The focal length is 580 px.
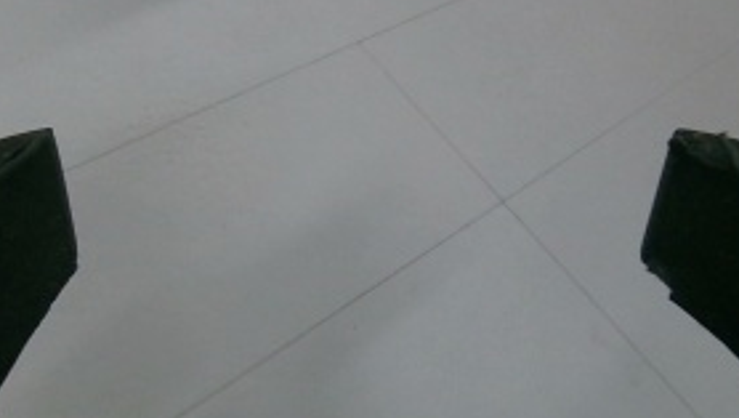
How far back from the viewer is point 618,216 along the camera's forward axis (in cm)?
23.5

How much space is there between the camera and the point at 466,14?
274mm

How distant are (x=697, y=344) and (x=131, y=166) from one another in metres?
0.21

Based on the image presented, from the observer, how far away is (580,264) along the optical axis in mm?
220

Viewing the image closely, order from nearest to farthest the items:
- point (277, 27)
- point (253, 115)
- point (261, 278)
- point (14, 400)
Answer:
point (14, 400) < point (261, 278) < point (253, 115) < point (277, 27)

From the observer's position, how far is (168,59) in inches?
8.88

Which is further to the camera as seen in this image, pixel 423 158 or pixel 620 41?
pixel 620 41

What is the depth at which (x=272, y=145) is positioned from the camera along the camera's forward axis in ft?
0.71

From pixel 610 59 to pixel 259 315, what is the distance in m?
0.20

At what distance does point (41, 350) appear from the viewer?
164 millimetres

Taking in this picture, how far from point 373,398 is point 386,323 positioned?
0.03m

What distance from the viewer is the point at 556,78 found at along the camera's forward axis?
0.27 m

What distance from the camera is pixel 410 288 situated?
0.20 meters

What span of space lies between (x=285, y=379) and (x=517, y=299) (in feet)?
0.28

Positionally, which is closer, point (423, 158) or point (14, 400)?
point (14, 400)

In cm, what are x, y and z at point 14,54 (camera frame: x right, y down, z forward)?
(-13.8, -6.0, 21.1)

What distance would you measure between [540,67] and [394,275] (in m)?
0.13

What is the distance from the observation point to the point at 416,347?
0.19 m

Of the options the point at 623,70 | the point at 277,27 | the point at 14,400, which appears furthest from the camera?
the point at 623,70

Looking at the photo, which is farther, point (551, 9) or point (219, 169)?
point (551, 9)

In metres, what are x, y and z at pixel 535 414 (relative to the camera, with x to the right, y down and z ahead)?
(0.052, 0.065, 0.189)

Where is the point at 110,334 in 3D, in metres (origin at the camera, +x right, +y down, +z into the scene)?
(-0.079, 0.038, 0.171)

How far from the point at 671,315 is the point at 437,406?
3.84 inches
